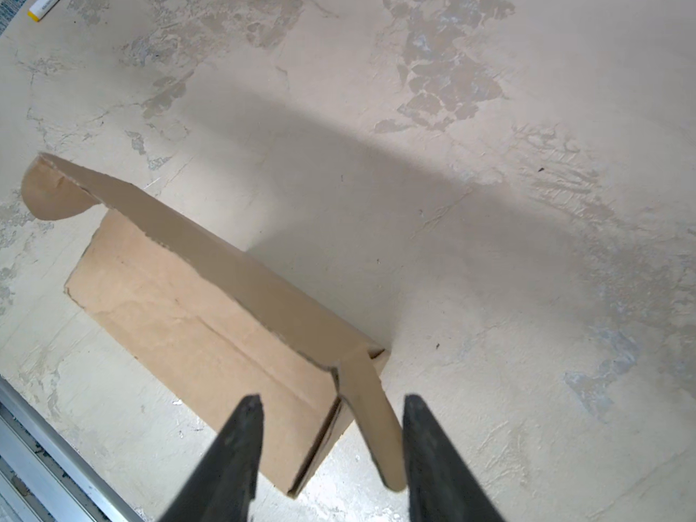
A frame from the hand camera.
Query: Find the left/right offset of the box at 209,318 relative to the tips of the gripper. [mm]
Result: left 54 millimetres
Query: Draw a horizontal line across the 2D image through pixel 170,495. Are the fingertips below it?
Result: no
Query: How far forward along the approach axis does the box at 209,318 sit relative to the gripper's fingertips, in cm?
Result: 6.7 centimetres
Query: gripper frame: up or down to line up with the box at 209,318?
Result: down
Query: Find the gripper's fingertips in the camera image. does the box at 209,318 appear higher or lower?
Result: higher
